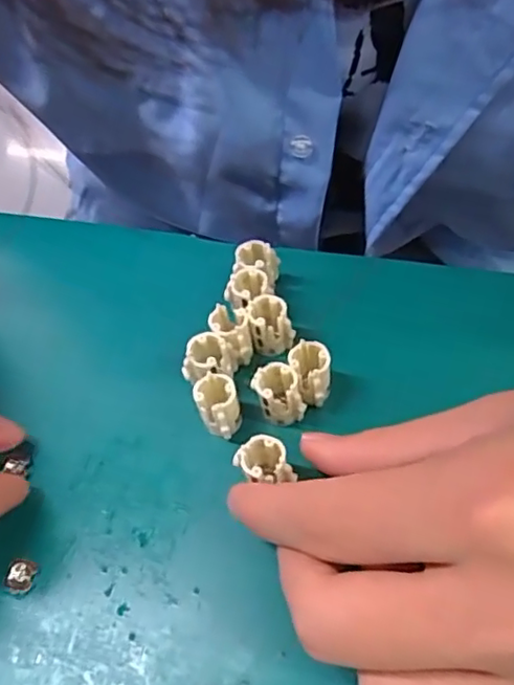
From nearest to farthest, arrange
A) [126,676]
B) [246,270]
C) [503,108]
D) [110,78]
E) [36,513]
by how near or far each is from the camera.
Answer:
[126,676] → [36,513] → [246,270] → [503,108] → [110,78]

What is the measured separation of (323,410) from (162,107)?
18.6 centimetres

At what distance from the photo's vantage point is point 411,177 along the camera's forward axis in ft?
0.992

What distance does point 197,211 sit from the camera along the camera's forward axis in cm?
38.8

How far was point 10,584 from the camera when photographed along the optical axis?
20.2 centimetres

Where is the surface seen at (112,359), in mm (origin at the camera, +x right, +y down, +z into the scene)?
(-57, 7, 247)

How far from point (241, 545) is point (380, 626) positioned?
2.72 inches

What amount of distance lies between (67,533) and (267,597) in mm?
71

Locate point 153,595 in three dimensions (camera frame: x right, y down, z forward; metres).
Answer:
(-0.032, 0.079, 0.196)

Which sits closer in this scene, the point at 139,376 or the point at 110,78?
the point at 139,376

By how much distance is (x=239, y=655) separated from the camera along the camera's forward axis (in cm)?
18.5

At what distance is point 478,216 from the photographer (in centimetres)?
32.3

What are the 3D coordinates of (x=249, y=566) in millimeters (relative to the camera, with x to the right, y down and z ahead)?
(-2, 70, 197)

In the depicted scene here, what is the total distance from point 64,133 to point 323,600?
0.980 feet

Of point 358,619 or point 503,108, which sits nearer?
point 358,619

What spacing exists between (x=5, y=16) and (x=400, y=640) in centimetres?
29.6

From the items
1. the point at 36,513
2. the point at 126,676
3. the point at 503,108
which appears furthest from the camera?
the point at 503,108

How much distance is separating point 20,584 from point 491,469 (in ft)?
0.498

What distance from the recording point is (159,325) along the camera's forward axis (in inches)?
9.97

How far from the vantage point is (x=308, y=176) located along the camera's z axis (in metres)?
0.322

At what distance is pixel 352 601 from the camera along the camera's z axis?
5.79 inches

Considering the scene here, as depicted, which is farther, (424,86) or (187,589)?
(424,86)

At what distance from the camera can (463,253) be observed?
17.81 inches
